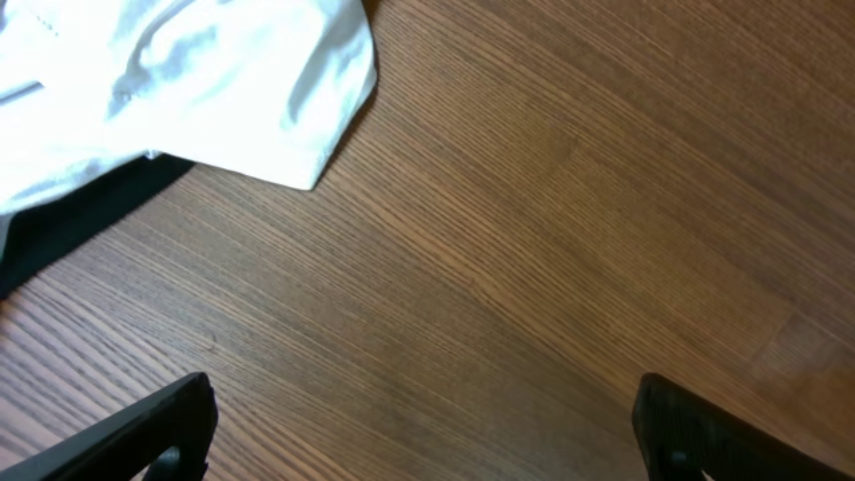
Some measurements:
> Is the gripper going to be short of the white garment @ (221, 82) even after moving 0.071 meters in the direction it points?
Yes.
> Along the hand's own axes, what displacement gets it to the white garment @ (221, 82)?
In the end effector's own frame, reaching the white garment @ (221, 82) takes a move of 0.092 meters to the left, 0.051 meters up and 0.134 meters forward.
